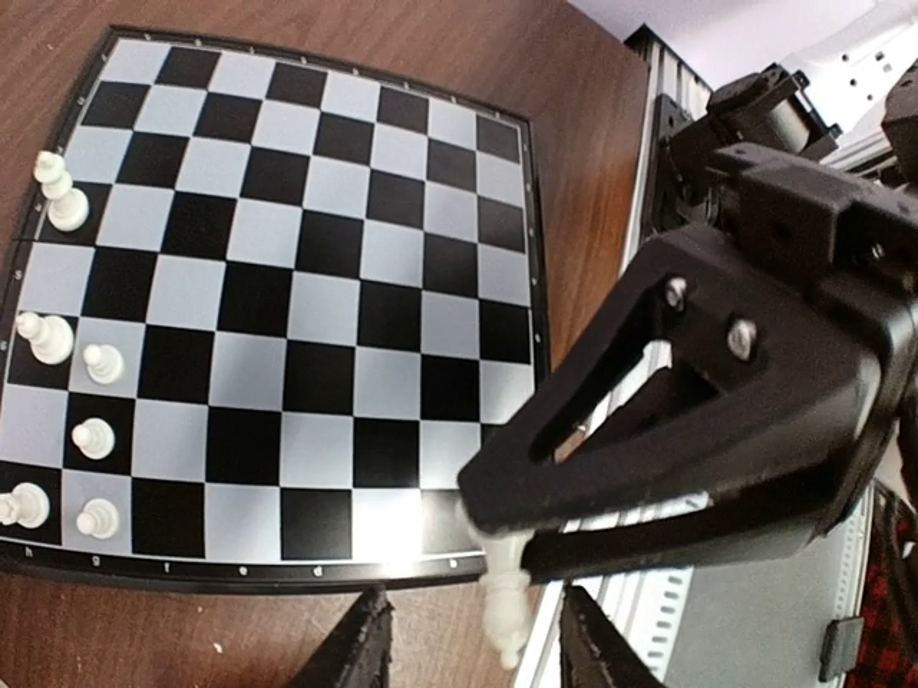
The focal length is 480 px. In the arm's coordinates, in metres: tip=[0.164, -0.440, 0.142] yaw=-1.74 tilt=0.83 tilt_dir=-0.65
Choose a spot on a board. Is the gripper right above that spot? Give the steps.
Board: at (304, 257)
Spot straight below the gripper: (476, 608)
Error right in the picture ≈ -0.033 m
Error up in the picture ≈ 0.127 m
Picture right, in the arm's axes = (cos(yaw), sin(yaw)) = (cos(-1.74), sin(-1.74)) = (-0.168, -0.986)
Picture up, in the arm's axes = (-sin(yaw), cos(yaw)) = (0.986, -0.168)
Move = error right × picture right + error up × picture up = -0.033 × (-0.168, -0.986) + 0.127 × (0.986, -0.168) = (0.131, 0.011) m
Target = tip + move = (0.164, -0.440) + (0.131, 0.011) = (0.295, -0.429) m
Distance to move = √(0.131² + 0.011²) = 0.131 m
Lined up (within 0.02 m)? 0.131 ≥ 0.02, so no
